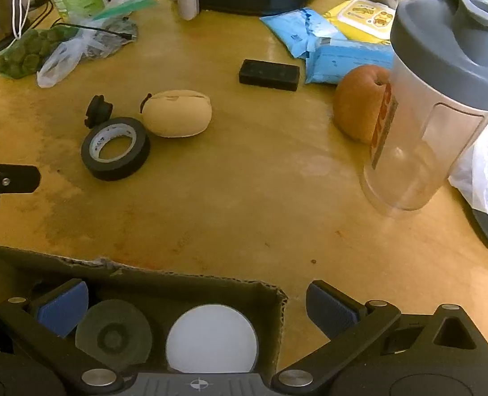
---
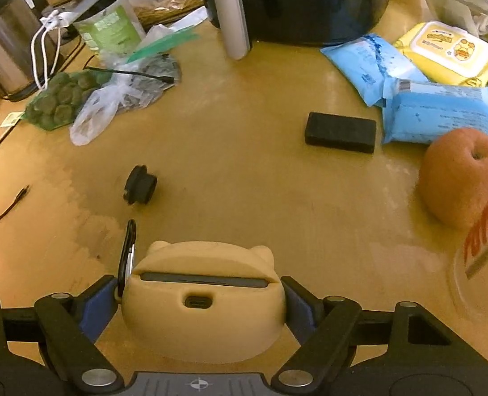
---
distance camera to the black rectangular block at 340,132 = 11.9 inches
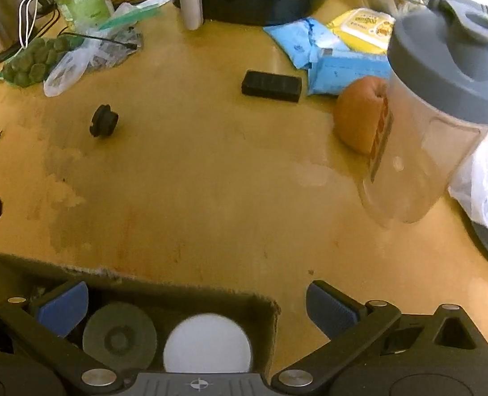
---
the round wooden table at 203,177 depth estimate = 13.0 inches
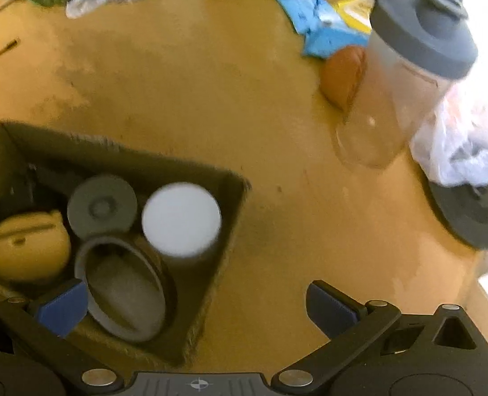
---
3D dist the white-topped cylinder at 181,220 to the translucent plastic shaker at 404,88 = 7.6 inches
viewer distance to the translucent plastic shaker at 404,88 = 9.0 inches
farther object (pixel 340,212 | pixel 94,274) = pixel 340,212
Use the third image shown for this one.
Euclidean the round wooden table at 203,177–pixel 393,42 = 8.6 inches
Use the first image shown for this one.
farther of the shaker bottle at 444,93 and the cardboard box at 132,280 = the cardboard box
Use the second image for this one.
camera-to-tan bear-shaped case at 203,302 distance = 4.3 inches
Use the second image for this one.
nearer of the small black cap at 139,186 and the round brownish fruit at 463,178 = the round brownish fruit
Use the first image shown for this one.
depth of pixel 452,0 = 5.5 inches
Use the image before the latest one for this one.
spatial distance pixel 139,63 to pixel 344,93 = 11.7 inches
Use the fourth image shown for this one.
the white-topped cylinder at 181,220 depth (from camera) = 8.6 inches
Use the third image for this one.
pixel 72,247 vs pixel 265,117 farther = pixel 265,117
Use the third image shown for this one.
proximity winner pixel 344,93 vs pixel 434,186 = pixel 434,186
